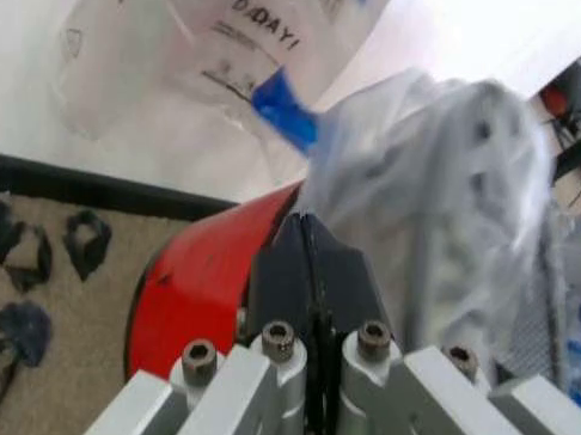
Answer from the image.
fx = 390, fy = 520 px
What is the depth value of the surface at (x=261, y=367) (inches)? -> 3.1 in.
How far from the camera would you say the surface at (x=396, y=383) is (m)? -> 0.082 m.
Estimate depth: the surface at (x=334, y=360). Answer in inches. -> 3.9 in.
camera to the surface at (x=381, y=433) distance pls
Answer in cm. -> 8.9 cm.
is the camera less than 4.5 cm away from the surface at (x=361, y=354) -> No.
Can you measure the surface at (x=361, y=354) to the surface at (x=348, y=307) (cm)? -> 1.5 cm.
